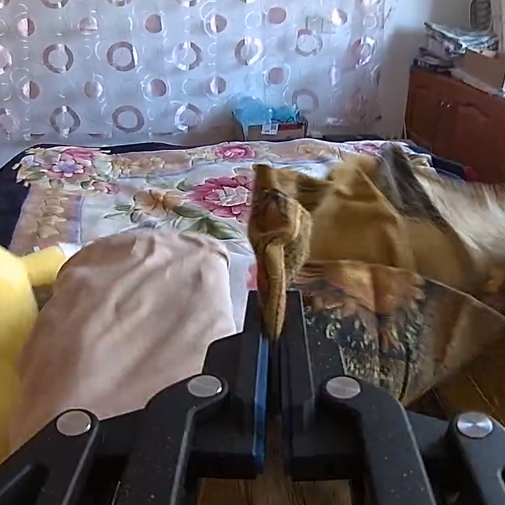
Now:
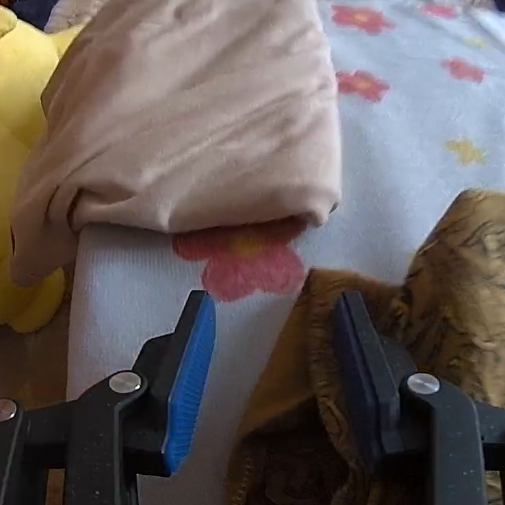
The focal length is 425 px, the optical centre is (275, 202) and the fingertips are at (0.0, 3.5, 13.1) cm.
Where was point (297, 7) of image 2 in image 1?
[208, 296]
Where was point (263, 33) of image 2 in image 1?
[180, 329]
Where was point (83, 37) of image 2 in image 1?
[49, 314]
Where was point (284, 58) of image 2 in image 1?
[194, 353]
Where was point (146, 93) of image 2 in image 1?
[99, 390]
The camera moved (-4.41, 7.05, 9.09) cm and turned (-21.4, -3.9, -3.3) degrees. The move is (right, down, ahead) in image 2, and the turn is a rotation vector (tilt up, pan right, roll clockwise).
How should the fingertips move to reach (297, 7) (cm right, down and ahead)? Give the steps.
In image 1: (208, 296)
Lens distortion: too large to triangulate
Estimated depth ≈ 25.1 cm
Right of the camera ≈ 1.4 cm
Down from the camera ≈ -12.5 cm
Offset = (right, down, depth) - fingertips = (1.4, -12.5, 25.1) - (0.0, 3.5, 13.1) = (1.4, -16.0, 12.0) cm
Would closing now pinch that exact spot? no
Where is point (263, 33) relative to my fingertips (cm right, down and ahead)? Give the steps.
In image 1: (180, 329)
Lens distortion: too large to triangulate
Estimated depth ≈ 22.6 cm
Right of the camera ≈ -0.6 cm
Down from the camera ≈ -9.5 cm
Offset = (right, down, depth) - fingertips = (-0.6, -9.5, 22.6) - (0.0, 3.5, 13.1) = (-0.6, -13.0, 9.5) cm
Would closing now pinch that exact spot? no
